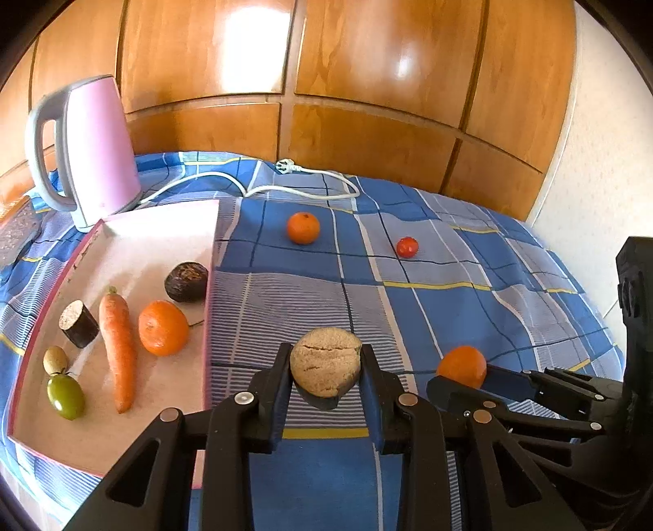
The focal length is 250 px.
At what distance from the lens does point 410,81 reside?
1.162 feet

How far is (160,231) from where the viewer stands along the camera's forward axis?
0.263m

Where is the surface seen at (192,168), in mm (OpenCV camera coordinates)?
(-266, -234, 413)

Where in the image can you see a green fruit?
(65, 395)

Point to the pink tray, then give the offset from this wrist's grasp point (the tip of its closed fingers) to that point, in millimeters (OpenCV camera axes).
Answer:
(172,233), offset (-188, -98, 133)

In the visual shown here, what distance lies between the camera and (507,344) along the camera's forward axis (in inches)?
8.07

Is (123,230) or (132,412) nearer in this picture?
(132,412)

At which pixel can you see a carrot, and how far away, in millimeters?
(118, 347), 130 millimeters

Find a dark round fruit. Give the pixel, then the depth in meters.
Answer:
(186, 282), 0.183 meters

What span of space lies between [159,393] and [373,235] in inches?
11.81

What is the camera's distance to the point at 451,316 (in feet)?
0.780

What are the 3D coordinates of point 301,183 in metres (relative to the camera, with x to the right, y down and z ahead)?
(-0.039, -0.168, 0.391)

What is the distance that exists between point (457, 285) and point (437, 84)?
0.427 meters

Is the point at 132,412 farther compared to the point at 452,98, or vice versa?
the point at 452,98

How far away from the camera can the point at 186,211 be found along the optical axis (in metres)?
0.268

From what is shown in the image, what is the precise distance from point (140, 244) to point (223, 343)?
7.35 inches

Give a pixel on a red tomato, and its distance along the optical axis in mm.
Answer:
(407,246), 296 mm

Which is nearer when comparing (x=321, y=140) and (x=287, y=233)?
(x=287, y=233)

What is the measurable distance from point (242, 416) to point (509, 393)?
0.161 m

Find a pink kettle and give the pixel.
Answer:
(98, 151)

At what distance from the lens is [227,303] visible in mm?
207

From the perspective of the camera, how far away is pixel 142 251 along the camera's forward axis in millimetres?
234

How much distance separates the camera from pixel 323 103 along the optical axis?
1.279 feet
